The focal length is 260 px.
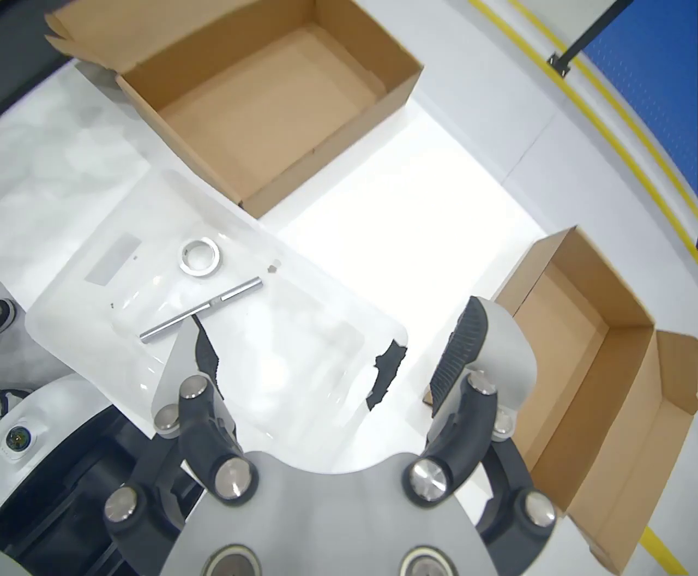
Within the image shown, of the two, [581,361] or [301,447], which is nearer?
[301,447]

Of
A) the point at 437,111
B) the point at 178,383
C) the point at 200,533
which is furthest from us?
the point at 437,111

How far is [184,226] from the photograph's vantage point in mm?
324

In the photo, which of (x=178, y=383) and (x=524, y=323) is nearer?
(x=178, y=383)

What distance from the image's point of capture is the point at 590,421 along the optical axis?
0.34m

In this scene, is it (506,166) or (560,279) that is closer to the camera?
(560,279)

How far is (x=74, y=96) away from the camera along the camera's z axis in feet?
1.05

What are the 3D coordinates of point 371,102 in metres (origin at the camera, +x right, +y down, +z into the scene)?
(0.047, -0.282, 0.396)

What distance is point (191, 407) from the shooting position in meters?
0.07

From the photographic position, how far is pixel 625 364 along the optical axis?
35.1cm

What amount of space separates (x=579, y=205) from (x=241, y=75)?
164.0 centimetres

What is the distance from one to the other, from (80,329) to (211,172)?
0.733ft

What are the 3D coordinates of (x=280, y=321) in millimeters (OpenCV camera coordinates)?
(-77, 48, 331)

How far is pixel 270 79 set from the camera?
376 mm

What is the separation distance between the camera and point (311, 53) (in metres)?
0.40

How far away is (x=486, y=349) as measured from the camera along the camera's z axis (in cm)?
8.0

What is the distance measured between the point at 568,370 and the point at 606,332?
0.10m

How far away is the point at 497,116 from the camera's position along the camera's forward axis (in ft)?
4.12

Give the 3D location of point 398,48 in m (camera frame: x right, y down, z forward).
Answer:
(0.083, -0.336, 0.354)

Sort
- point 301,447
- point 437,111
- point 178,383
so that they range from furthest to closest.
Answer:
point 437,111
point 301,447
point 178,383

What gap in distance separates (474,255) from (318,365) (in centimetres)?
28.5

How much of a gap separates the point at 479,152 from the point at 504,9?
3.278 ft

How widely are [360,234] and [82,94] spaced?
0.43 meters
